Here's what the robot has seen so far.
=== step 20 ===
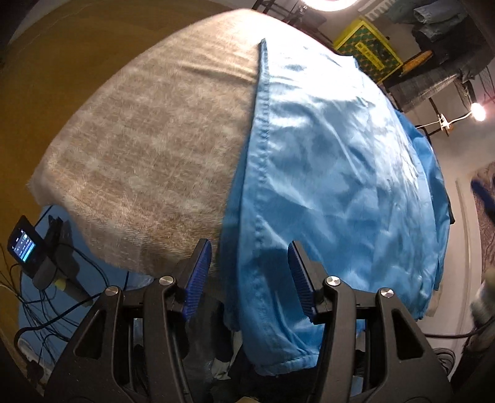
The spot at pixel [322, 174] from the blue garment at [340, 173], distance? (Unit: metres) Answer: ~0.028 m
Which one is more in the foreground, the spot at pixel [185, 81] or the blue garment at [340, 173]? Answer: the spot at pixel [185, 81]
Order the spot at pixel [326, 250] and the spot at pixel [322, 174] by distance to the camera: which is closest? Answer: the spot at pixel [326, 250]
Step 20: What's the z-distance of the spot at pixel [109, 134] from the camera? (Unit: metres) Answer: ~0.112 m
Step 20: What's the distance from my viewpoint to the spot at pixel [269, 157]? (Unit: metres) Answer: ~0.162 m
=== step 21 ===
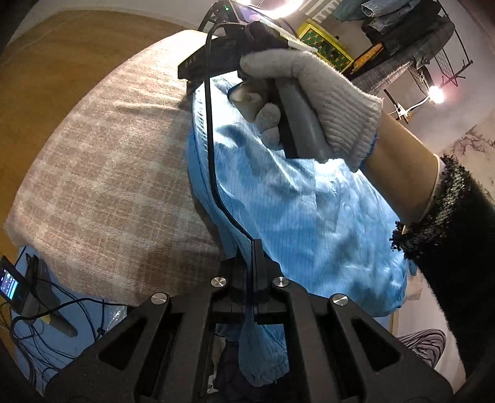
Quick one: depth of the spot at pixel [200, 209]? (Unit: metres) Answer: ~0.168 m
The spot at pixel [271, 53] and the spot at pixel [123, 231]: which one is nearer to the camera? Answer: the spot at pixel [271, 53]
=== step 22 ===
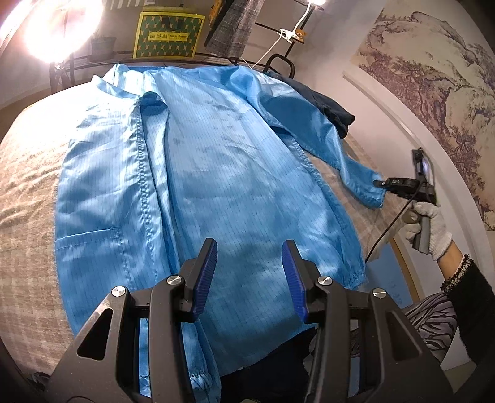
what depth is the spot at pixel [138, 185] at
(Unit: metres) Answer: ~0.222 m
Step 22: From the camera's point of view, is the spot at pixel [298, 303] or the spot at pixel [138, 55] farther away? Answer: the spot at pixel [138, 55]
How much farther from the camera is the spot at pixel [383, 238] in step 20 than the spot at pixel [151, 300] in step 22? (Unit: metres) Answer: 0.129 m
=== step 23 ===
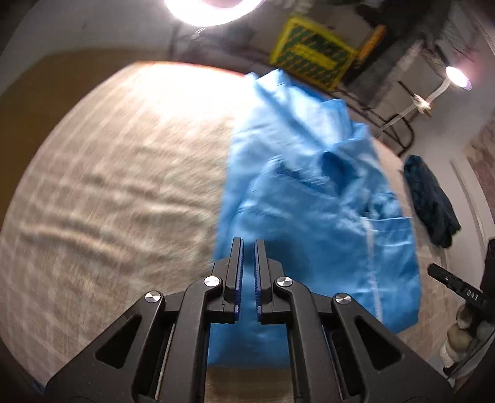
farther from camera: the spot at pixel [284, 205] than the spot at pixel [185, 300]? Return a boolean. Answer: true
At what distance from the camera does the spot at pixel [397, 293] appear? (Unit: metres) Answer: ~0.159 m
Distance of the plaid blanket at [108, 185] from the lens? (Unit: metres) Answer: ~0.168 m
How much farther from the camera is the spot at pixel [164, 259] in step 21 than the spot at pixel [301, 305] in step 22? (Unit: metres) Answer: 0.063 m
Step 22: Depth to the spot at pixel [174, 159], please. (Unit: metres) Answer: ~0.267 m
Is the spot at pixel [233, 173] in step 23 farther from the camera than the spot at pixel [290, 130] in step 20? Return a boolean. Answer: true
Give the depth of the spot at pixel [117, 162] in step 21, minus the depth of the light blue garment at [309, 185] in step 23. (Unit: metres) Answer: -0.050 m
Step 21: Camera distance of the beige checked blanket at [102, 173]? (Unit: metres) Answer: ~0.135 m
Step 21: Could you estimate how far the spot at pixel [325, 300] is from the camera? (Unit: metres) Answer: ~0.071 m
